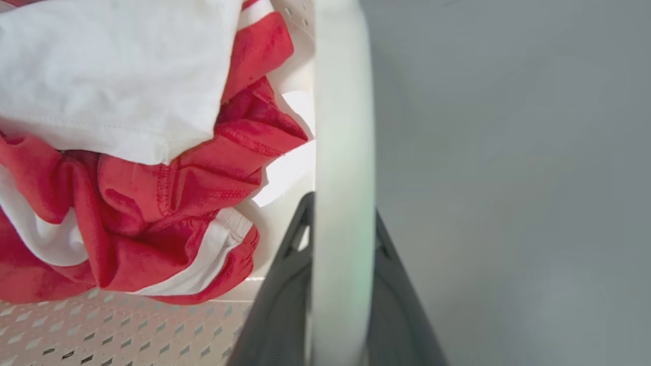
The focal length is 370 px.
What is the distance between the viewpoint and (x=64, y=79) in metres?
0.188

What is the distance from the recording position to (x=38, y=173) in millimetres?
189

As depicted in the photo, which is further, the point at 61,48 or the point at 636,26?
the point at 636,26

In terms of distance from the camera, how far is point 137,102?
19.9 cm

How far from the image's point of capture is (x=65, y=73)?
0.188m

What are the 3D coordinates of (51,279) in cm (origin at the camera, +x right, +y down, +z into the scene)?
(-17.7, 6.2, 24.0)

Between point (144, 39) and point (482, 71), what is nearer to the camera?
point (144, 39)

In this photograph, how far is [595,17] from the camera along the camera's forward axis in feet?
1.080

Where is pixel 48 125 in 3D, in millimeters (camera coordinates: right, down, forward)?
(-142, -30, 191)

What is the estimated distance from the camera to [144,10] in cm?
19.0

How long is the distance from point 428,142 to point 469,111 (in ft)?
0.161

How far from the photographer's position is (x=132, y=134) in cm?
20.0

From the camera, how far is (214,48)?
0.651ft

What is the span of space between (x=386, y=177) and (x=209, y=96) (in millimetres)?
227

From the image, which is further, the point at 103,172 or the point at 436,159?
the point at 436,159

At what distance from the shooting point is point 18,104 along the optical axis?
18.5 cm

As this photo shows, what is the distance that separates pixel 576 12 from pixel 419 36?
14.0 centimetres

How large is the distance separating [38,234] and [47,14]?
0.115 meters

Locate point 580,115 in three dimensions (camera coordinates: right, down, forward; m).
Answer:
(0.236, -0.063, 0.341)

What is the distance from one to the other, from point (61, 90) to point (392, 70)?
28.3cm

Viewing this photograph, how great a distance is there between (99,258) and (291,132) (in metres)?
0.130
